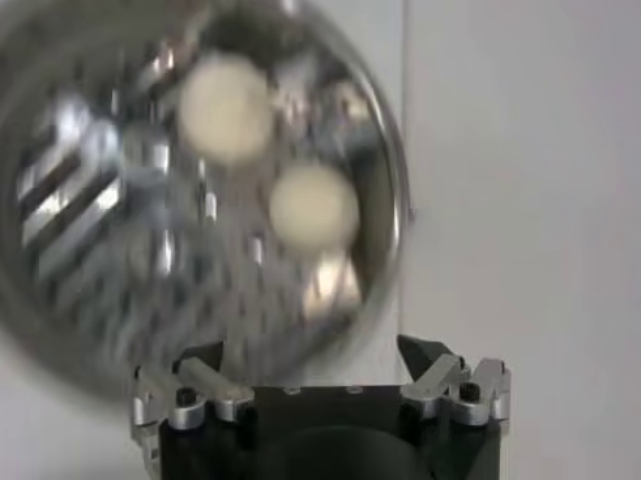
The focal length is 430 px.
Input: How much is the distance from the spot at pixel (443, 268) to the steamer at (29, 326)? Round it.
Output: 0.51 meters.
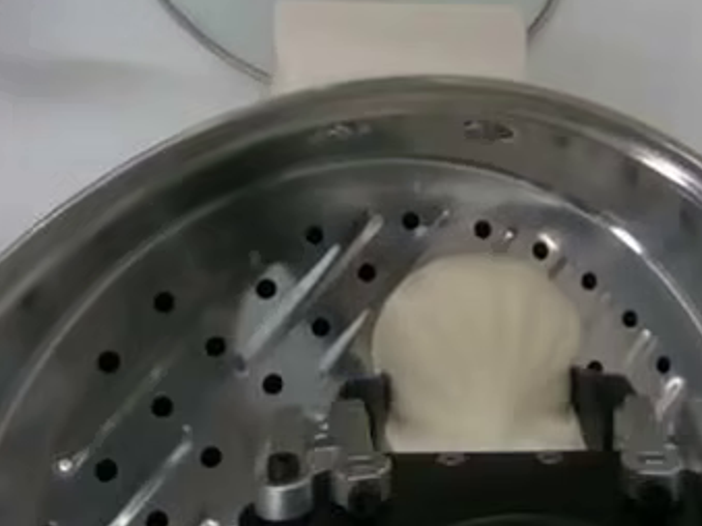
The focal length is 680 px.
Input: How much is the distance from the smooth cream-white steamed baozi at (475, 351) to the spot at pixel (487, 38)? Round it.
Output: 0.10 meters.
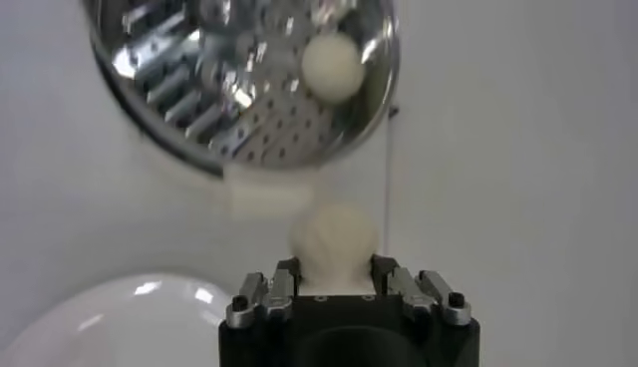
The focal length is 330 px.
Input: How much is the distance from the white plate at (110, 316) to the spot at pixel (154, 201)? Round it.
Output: 0.15 meters.
